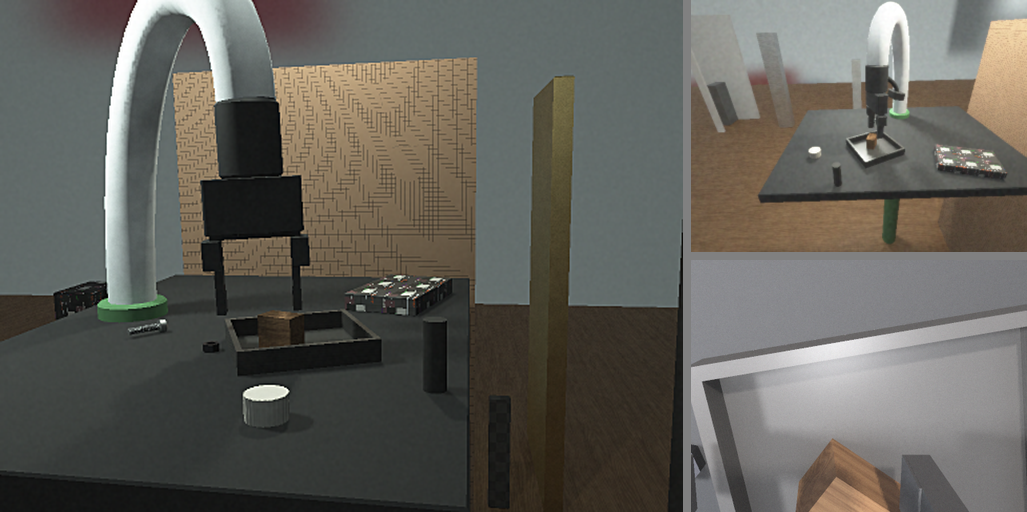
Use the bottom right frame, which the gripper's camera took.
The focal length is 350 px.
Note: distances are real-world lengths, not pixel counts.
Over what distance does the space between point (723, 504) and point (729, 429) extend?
0.030 m

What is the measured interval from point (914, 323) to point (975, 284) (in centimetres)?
3.1

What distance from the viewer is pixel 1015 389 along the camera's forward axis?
163 mm

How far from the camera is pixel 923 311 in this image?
0.153 metres

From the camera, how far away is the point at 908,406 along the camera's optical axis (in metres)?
0.159

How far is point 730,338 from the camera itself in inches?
5.77

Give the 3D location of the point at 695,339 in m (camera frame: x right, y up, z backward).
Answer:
(-0.069, 0.020, -0.145)

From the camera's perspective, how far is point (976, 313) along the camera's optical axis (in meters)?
0.152

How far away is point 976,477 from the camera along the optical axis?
0.171 meters

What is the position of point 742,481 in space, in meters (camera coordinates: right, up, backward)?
(-0.052, -0.043, -0.156)

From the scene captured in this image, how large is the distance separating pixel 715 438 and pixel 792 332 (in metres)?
0.053

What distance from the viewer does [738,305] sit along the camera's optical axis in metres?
0.144

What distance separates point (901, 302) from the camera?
151 millimetres

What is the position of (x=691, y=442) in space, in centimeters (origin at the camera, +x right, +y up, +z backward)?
(-7.5, -2.5, -15.5)

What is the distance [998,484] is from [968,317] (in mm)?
84

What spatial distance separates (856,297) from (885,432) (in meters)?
0.061

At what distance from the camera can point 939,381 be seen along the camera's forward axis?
0.518 ft
